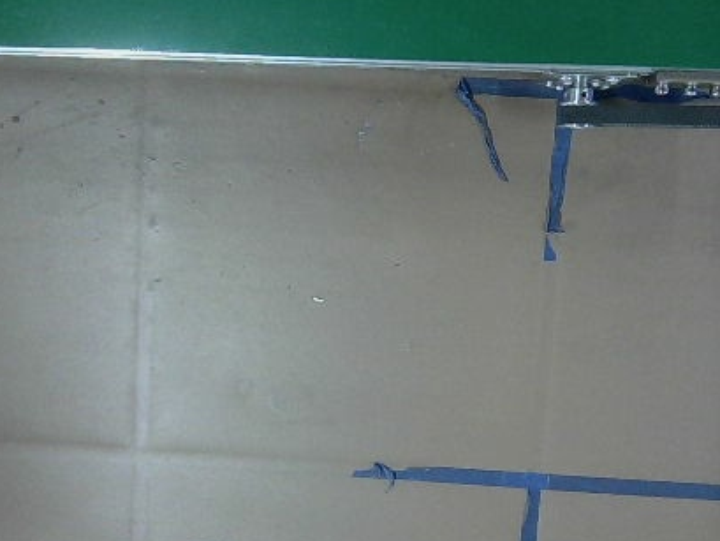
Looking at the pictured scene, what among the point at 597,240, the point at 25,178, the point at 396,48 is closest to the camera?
the point at 396,48

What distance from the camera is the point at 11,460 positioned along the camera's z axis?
538mm

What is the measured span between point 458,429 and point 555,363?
0.073m

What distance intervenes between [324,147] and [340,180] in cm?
2.2

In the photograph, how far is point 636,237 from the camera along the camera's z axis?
48.1cm

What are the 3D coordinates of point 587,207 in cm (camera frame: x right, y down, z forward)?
(13.7, -3.8, 48.2)

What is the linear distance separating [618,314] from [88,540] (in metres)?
0.366

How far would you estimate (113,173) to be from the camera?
0.509 meters

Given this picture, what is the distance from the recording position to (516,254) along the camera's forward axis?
49.0 cm

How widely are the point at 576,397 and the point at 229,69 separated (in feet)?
0.953

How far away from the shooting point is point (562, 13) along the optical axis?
1.324 ft

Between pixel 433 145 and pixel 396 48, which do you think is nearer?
pixel 396 48

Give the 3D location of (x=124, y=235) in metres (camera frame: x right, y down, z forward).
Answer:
(-0.144, -0.022, 0.513)

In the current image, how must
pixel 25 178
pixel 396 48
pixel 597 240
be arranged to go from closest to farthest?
pixel 396 48 → pixel 597 240 → pixel 25 178

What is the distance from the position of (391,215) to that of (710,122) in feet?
0.619

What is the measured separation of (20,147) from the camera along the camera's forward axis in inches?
20.18

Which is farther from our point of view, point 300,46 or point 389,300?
point 389,300

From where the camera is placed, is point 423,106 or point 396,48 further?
point 423,106

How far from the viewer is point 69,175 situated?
51.2 cm

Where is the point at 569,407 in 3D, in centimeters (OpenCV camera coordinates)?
(13.0, 8.5, 49.7)

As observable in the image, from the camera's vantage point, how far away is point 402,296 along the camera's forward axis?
0.500m

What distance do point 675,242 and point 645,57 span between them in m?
0.129

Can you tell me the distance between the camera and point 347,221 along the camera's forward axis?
1.634 ft
